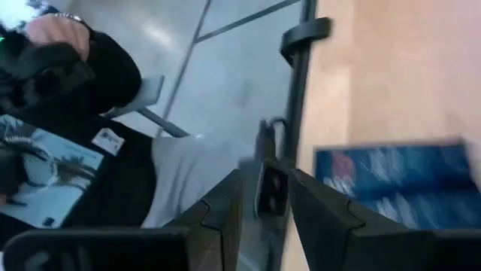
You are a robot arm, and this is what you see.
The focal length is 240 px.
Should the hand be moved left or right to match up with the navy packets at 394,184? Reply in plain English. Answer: Easy: right.
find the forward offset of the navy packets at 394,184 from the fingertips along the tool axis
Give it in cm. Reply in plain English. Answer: Roughly 3.9 centimeters.
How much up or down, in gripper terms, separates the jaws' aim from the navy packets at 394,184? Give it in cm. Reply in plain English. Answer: 2.7 centimeters down relative to the gripper axis.
